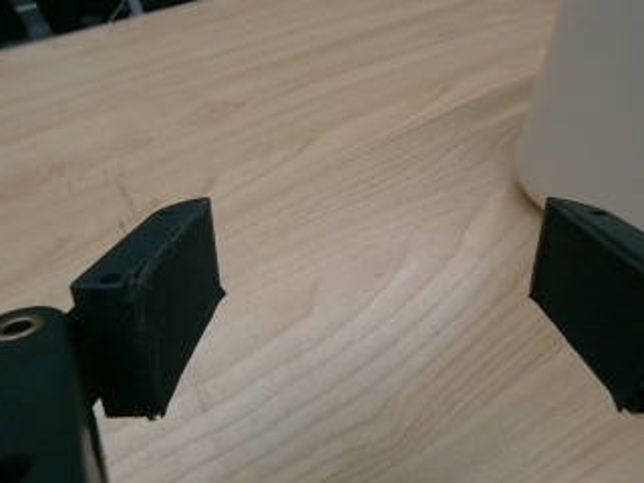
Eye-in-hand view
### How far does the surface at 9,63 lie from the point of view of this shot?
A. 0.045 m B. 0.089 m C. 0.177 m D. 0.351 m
D.

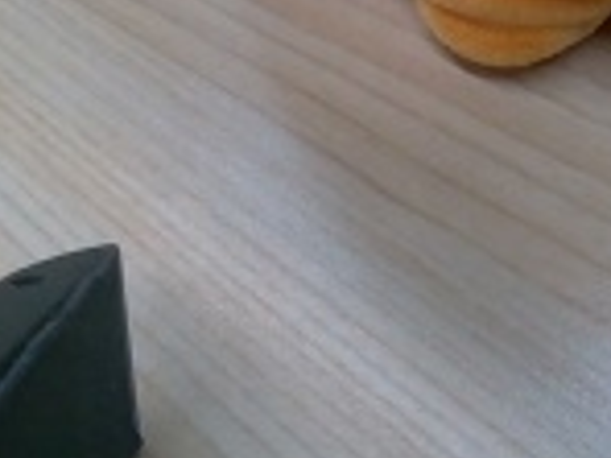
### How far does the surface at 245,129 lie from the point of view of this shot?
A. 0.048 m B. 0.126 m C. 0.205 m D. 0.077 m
B.

